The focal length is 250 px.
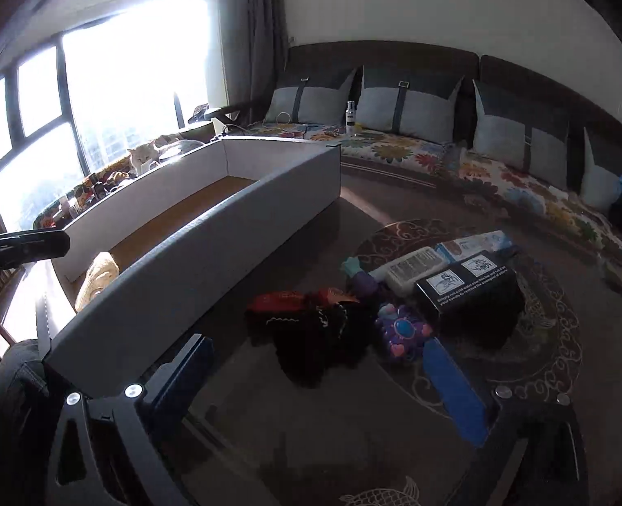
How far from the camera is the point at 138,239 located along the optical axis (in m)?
0.391

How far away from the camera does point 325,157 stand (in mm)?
369

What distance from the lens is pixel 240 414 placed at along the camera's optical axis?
0.174 metres

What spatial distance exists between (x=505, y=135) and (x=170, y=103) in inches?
135.07

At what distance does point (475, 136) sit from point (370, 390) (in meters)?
1.266

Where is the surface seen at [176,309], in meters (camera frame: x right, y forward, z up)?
(-0.135, 0.222, -0.055)

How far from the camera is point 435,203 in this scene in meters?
0.425

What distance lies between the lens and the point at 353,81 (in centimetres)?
122.8

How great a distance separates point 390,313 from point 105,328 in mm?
259

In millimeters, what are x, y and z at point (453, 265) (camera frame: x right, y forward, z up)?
(152, 237, -11)

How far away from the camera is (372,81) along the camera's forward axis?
3.635ft

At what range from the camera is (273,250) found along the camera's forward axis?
0.336 m

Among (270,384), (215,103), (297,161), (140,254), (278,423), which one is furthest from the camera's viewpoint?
(215,103)

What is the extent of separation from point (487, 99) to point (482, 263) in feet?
3.848

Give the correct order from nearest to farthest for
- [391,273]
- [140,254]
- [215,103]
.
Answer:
1. [391,273]
2. [140,254]
3. [215,103]

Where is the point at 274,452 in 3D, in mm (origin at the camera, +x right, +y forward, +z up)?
(-30, 148, -154)

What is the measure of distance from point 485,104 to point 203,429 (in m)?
1.433

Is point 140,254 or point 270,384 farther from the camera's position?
point 140,254

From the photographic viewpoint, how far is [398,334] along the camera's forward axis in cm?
20.7

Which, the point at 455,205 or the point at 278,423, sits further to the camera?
the point at 455,205

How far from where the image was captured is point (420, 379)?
188mm

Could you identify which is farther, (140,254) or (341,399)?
(140,254)

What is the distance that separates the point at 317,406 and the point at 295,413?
0.062 feet
